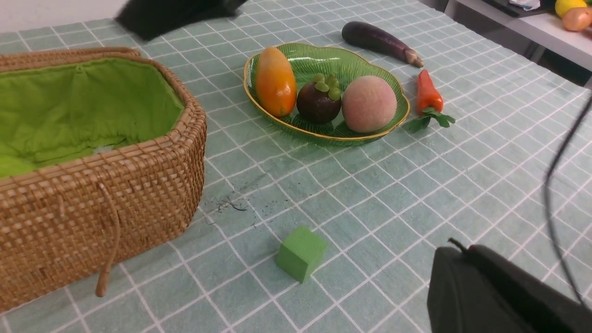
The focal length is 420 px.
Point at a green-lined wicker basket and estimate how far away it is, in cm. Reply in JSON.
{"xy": [93, 204], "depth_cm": 33.3}
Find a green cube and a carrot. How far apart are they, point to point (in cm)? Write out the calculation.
Green cube: at (302, 253), depth ~ 40.6 cm
Carrot: at (428, 93), depth ~ 67.7 cm
Gap in the image plane ~ 29.1 cm
Depth gap = 67.7 - 40.6 = 27.1 cm
Distance = sqrt(gap in the image plane**2 + depth gap**2) = sqrt(29.1**2 + 27.1**2) = 39.8 cm
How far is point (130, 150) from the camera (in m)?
0.340
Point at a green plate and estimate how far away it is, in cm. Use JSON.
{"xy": [323, 57], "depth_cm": 73.6}
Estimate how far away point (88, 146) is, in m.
0.480
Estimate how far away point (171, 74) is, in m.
0.443
